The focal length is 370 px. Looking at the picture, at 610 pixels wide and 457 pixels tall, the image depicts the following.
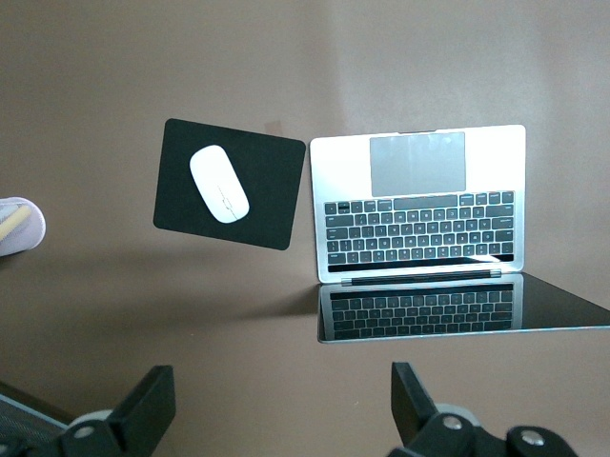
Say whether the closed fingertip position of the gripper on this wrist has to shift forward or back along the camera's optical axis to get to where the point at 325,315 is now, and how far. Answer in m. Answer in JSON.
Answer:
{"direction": "forward", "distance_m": 0.263}

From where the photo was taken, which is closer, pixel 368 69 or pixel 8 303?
pixel 368 69

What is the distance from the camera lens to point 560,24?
499mm

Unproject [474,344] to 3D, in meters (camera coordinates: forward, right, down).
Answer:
(0.560, 0.254, 0.170)

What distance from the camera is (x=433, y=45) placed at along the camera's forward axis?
1.663 ft

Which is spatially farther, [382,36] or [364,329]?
[382,36]

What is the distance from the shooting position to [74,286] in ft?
1.850

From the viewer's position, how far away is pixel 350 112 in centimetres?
52.1

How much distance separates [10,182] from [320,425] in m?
0.602

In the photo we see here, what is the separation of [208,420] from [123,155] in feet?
1.414

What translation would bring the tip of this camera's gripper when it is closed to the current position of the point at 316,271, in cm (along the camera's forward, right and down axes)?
(38.7, 2.4, -0.4)

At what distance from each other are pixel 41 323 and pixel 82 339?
6.8 centimetres

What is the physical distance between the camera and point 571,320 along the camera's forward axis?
1.192 feet

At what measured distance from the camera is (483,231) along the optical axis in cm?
53.3

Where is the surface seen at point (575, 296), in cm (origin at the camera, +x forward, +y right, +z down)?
(42.6, 31.1, 7.4)

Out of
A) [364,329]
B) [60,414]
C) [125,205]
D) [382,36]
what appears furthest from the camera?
[60,414]

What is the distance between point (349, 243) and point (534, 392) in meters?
0.374

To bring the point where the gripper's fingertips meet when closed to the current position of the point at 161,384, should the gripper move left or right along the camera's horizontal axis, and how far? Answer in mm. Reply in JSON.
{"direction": "left", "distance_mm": 44}

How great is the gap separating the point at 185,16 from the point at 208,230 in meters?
0.302

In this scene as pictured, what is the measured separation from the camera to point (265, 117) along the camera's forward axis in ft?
1.721

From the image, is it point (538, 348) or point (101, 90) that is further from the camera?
point (538, 348)

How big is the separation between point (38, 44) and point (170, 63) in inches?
7.41

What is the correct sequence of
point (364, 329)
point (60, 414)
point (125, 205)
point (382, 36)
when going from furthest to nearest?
point (60, 414), point (125, 205), point (382, 36), point (364, 329)

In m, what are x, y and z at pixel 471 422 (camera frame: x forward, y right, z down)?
(0.104, 0.046, 0.054)

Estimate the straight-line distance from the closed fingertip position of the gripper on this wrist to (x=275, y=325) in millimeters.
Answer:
409

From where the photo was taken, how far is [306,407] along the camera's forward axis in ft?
1.906

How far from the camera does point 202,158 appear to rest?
0.516 m
